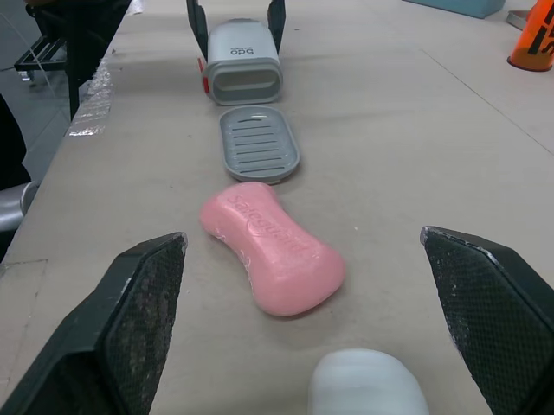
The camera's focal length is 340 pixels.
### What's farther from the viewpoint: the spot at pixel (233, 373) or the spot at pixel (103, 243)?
the spot at pixel (103, 243)

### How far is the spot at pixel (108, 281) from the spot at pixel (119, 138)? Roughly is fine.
24 centimeters

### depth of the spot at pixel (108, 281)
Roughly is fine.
7 centimeters

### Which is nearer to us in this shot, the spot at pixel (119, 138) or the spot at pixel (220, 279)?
the spot at pixel (220, 279)

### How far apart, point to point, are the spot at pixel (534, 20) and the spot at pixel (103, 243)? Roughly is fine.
47 centimeters

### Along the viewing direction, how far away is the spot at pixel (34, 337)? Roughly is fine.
16 centimeters

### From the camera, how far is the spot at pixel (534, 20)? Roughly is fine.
36 centimeters

